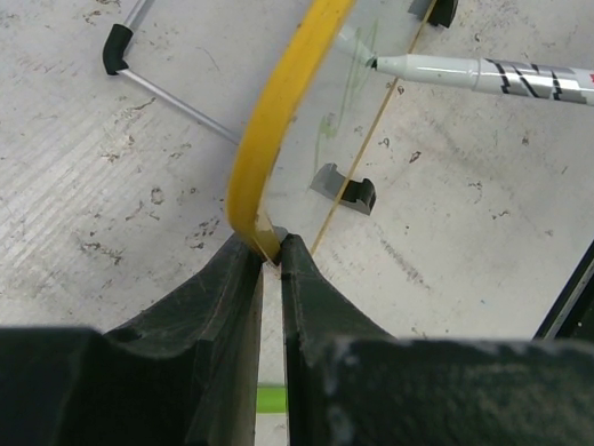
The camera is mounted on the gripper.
<question>What is the projected distance from the fingertips to the marker located at (492, 77) along the approach direction? Round it.</question>
<answer>4 cm</answer>
<question>Which direction and how far sideways to align the fingertips with the marker located at (492, 77)?
Options: left 7 cm | right 7 cm</question>
<answer>right 7 cm</answer>
